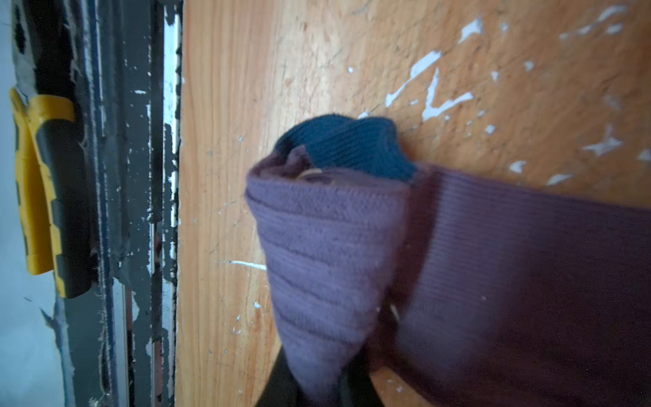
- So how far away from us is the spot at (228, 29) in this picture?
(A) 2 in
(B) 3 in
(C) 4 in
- C
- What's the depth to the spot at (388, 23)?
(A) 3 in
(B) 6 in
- A
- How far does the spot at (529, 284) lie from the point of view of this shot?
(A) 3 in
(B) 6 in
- A
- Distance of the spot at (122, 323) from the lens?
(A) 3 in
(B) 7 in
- B
